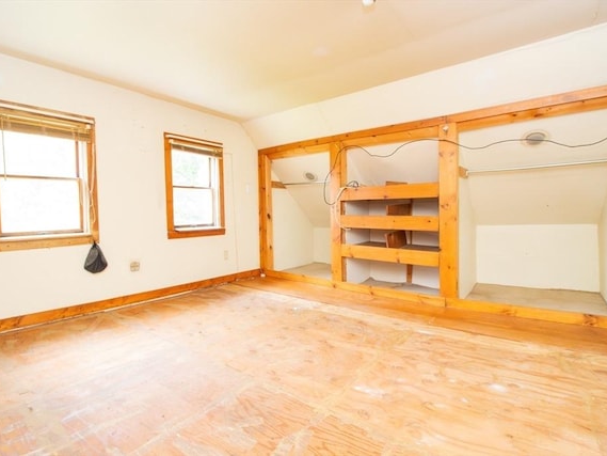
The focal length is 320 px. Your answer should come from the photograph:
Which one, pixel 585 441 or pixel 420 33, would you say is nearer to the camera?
pixel 585 441

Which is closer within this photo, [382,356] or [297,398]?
[297,398]

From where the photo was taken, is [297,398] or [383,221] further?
[383,221]

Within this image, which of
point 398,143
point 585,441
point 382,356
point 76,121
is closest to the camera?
point 585,441

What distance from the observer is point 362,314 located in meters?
2.93

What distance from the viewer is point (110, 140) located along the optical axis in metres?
3.05

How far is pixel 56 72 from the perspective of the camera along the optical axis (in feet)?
8.83

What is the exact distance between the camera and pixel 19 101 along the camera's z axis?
2.50 metres

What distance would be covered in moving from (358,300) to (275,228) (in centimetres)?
194

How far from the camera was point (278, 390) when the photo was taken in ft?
5.53

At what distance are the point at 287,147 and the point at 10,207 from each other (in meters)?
2.96

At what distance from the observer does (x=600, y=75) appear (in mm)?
2419

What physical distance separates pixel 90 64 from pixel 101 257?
1.69 meters

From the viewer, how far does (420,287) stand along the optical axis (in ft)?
13.2

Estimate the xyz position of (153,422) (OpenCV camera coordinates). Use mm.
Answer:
(-689, 887, 1429)

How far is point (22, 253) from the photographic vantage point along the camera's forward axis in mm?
2534

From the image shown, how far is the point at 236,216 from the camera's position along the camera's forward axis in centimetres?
435

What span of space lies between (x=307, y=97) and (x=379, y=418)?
302 centimetres

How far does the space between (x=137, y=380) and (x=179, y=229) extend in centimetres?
218

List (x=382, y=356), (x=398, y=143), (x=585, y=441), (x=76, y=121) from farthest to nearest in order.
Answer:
1. (x=398, y=143)
2. (x=76, y=121)
3. (x=382, y=356)
4. (x=585, y=441)

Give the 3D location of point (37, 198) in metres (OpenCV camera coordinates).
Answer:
(-2.30, -0.26, 2.67)

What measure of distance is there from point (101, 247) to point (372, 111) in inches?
120

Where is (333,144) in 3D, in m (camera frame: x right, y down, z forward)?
(0.36, -1.00, 3.86)
